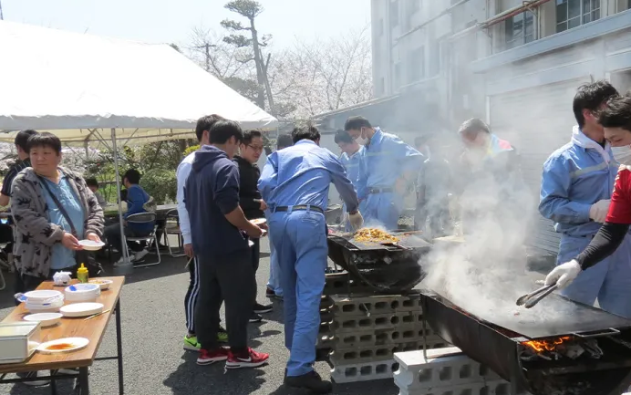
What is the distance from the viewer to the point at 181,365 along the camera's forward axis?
15.3 feet

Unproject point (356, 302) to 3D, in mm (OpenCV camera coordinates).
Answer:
(307, 792, 4150)

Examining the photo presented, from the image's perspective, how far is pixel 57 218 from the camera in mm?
4234

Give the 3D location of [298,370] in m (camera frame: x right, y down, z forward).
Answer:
(-0.12, 1.23, 3.90)

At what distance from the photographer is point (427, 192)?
730cm

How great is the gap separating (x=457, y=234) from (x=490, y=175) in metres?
0.90

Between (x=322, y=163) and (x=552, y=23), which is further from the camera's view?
(x=552, y=23)

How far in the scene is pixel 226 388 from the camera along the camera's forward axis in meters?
4.14

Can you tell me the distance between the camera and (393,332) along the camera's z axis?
4.25 meters

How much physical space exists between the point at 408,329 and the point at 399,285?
35 centimetres

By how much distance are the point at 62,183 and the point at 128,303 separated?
2.90 m

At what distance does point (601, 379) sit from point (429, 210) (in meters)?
4.65

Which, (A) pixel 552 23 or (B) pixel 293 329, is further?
(A) pixel 552 23

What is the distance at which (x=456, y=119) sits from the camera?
13.9 meters

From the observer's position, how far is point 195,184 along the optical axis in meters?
4.34

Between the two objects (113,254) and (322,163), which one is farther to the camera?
(113,254)

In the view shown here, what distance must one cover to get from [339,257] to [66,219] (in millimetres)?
2266

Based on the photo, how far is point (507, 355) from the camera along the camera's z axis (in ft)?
7.56

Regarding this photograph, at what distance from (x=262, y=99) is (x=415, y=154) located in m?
29.1

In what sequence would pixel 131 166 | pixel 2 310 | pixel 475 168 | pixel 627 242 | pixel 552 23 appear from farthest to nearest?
pixel 131 166
pixel 552 23
pixel 2 310
pixel 475 168
pixel 627 242

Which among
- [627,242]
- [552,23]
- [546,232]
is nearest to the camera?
[627,242]

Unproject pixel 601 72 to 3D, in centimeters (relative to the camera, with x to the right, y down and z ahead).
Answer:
(353, -154, 684)

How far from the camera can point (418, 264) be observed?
4310mm
